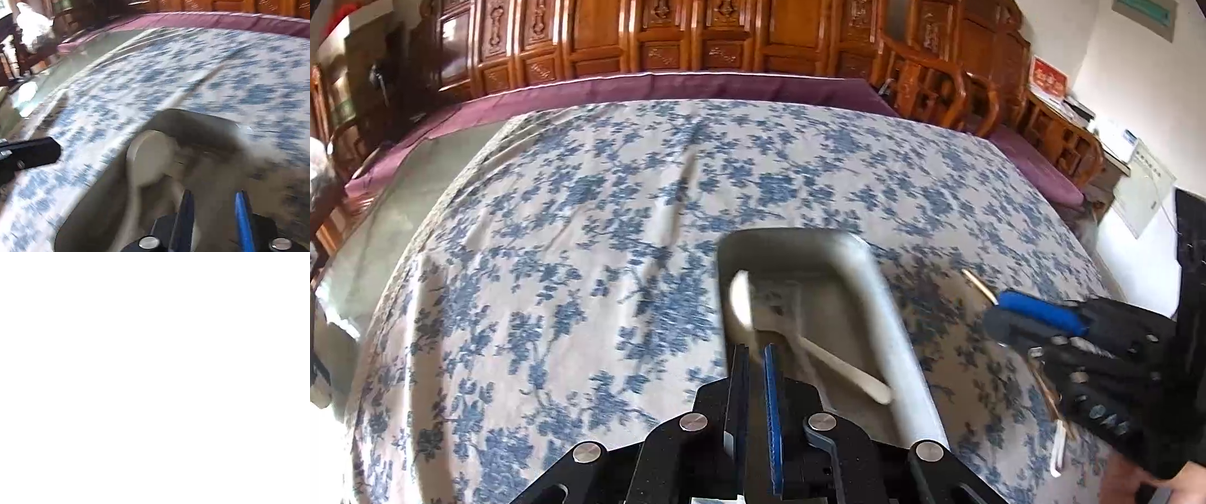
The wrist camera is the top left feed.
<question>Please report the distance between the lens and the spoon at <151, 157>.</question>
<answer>0.258 m</answer>
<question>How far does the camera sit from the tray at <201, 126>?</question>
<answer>0.271 m</answer>
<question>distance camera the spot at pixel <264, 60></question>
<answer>0.432 m</answer>
